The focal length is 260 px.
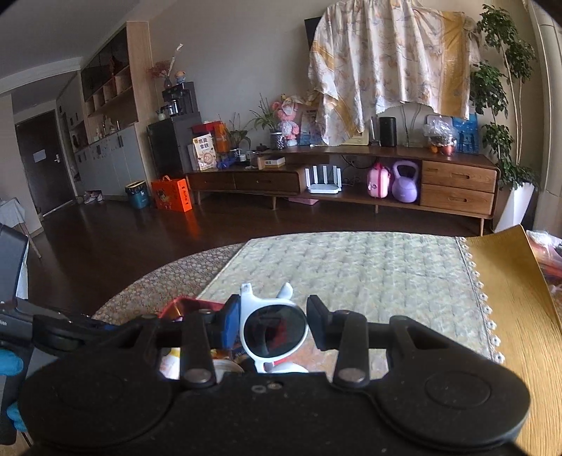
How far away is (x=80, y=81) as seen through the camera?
2673 mm

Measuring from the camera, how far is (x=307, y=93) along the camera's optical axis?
1733 millimetres

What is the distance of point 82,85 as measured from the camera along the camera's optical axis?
8.893ft

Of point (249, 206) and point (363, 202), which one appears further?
point (249, 206)

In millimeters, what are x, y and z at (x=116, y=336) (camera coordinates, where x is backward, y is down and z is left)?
(-72, 32, 54)

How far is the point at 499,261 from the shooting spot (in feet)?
1.36

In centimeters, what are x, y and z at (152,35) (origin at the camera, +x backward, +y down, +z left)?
(-208.1, -236.8, 142.6)

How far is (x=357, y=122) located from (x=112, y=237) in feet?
7.63

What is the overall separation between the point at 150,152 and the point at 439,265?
296.7cm

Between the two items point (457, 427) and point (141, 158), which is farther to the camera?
point (141, 158)

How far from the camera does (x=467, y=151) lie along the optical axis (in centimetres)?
136.6

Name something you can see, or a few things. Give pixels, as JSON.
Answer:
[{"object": "yellow mat", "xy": [520, 316]}]

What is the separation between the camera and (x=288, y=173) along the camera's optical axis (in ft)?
6.02

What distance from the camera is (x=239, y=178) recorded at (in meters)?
2.06

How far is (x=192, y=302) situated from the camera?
0.39m

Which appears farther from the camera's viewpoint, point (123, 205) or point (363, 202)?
point (123, 205)

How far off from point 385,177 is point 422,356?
5.487 feet

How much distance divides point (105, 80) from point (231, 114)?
6.852 ft
